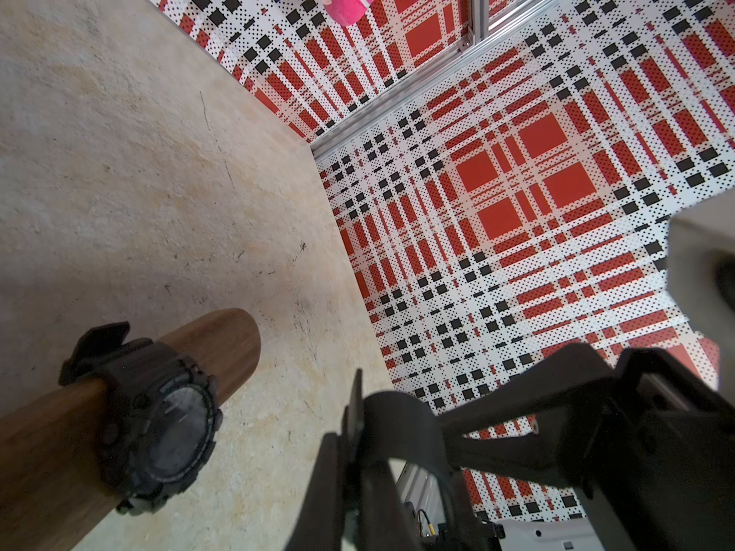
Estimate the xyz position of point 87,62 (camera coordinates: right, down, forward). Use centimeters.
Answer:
(-26.3, -18.7, 27.2)

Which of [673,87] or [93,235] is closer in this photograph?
[93,235]

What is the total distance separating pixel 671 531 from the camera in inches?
4.34

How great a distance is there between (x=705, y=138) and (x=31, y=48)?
37.89 inches

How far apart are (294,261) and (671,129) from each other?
741 mm

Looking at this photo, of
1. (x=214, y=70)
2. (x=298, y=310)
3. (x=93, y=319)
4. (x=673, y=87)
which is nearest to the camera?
(x=93, y=319)

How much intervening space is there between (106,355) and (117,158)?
0.704 ft

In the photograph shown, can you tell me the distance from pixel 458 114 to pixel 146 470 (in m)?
0.82

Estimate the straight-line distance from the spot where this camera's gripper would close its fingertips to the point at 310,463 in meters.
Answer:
0.30

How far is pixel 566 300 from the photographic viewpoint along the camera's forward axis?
2.146ft

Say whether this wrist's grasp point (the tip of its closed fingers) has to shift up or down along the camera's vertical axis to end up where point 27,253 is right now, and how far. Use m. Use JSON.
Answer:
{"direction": "up", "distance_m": 0.062}

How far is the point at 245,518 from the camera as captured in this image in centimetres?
25.3

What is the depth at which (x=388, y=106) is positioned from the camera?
796mm

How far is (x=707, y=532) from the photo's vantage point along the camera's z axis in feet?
0.32

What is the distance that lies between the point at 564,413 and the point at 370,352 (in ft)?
1.71

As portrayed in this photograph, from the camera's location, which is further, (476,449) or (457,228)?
(457,228)

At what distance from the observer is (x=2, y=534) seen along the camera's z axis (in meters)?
0.09

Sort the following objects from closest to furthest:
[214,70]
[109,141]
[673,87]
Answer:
[109,141] < [214,70] < [673,87]

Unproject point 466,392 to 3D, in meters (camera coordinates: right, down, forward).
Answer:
(0.218, 0.245, 0.709)

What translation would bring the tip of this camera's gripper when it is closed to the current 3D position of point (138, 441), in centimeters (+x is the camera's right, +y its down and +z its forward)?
(-8.1, 0.9, 1.7)

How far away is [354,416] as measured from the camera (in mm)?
90

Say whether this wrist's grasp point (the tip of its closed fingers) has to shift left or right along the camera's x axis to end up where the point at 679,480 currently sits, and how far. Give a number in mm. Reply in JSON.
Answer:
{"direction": "right", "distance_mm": 105}

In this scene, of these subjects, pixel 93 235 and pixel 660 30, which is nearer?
pixel 93 235

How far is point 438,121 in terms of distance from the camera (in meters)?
0.76

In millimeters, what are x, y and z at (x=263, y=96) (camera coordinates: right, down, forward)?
(-222, -359, 647)

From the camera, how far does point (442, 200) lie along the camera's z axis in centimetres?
75.1

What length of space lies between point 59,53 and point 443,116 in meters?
0.70
